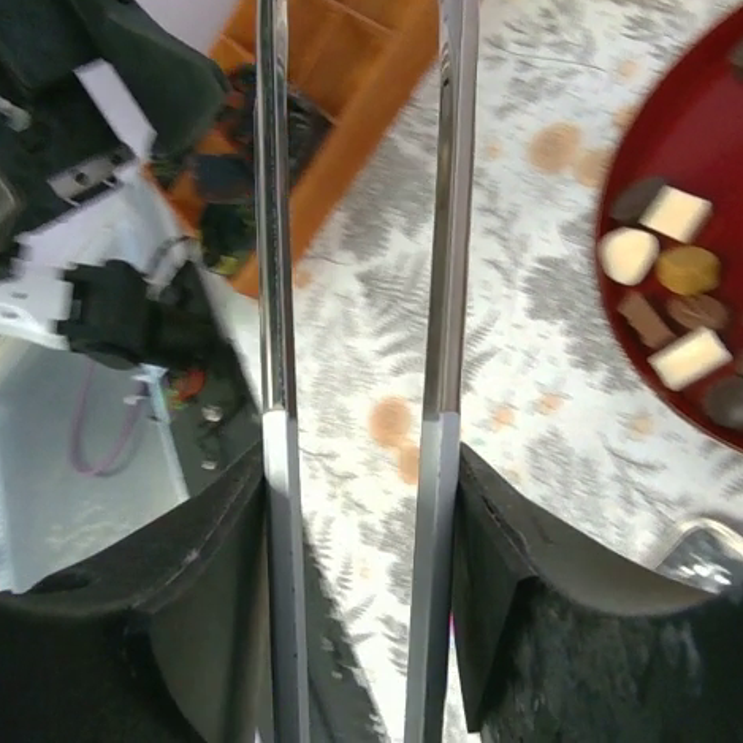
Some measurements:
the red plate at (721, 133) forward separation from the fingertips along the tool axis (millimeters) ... 299
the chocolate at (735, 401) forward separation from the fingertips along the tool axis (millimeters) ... 141
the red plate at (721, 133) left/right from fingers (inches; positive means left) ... -9
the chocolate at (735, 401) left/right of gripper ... right
